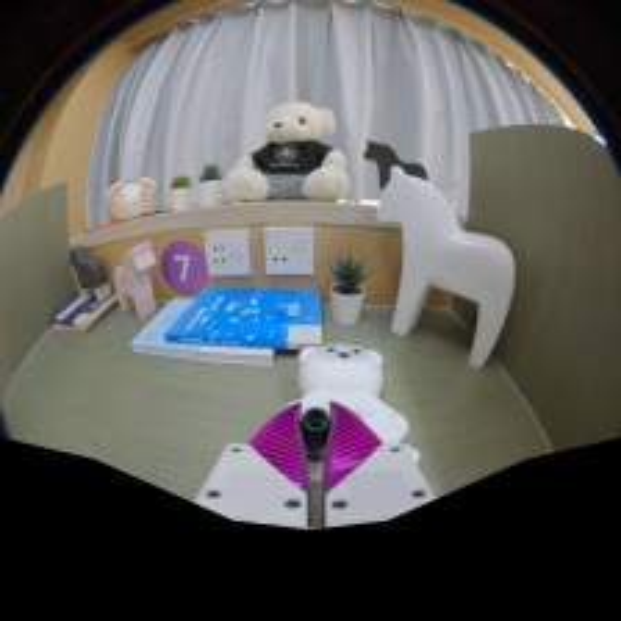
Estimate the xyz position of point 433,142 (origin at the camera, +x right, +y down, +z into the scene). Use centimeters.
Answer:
(47.8, -64.9, 67.6)

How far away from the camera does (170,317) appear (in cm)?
38.7

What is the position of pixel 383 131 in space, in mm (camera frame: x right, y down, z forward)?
(272, -664, 689)

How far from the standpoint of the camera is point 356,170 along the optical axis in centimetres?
71.3

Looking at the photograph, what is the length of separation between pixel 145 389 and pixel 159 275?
29.1 centimetres

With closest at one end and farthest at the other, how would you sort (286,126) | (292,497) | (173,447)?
1. (292,497)
2. (173,447)
3. (286,126)

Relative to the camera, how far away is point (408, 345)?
358 mm

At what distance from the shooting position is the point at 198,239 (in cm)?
41.8

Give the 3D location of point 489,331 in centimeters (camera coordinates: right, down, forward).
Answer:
(25.1, 3.0, 27.1)

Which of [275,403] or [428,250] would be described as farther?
[428,250]

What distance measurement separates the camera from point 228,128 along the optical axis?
69.9 centimetres

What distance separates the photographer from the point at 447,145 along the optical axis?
0.686 metres

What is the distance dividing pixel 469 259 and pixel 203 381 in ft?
1.245

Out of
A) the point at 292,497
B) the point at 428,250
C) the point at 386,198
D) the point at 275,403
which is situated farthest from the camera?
the point at 386,198

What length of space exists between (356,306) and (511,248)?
0.283 metres

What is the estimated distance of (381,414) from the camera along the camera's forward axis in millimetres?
194

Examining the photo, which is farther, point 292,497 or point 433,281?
point 433,281

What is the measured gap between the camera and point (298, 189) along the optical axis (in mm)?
436

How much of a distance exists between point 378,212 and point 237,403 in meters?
0.340

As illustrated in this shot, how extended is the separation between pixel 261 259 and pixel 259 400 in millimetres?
265

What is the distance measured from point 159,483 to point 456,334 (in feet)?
1.591

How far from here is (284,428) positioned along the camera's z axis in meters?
0.111

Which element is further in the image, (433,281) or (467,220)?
(467,220)
